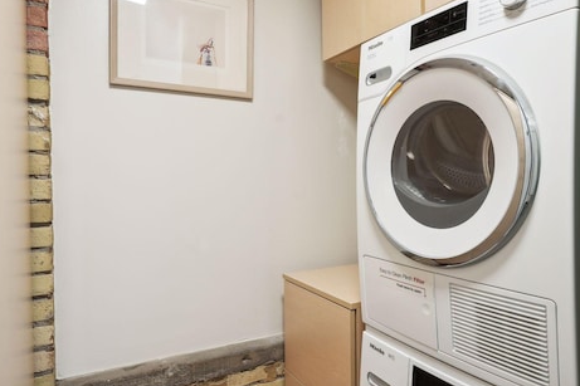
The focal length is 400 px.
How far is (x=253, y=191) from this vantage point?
176 centimetres

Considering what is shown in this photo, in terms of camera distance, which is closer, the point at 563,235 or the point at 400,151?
the point at 563,235

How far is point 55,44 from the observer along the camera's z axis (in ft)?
4.53

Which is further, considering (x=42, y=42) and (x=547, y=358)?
(x=42, y=42)

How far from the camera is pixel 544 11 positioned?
2.64ft

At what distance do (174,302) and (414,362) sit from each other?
0.95m

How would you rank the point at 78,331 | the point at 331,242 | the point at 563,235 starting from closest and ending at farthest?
the point at 563,235 < the point at 78,331 < the point at 331,242

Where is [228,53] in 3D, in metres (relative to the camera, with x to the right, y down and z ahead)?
(-0.26, -0.60, 1.65)

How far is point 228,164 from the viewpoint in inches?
66.9

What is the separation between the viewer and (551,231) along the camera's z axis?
81 cm

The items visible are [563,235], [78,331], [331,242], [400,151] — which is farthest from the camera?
[331,242]

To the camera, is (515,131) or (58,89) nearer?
(515,131)

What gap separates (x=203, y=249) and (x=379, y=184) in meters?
0.82

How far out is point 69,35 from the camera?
1.40 metres

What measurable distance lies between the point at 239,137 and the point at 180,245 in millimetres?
512

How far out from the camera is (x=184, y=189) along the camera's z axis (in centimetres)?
162

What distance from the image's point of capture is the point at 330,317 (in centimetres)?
147

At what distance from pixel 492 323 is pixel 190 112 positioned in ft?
4.18

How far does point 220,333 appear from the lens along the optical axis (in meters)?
1.73

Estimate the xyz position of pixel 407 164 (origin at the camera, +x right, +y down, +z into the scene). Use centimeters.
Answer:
(36, -9, 121)

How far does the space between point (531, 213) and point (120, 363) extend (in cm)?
148

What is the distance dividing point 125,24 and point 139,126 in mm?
385

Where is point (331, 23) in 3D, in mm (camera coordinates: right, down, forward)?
(184, -753, 1700)
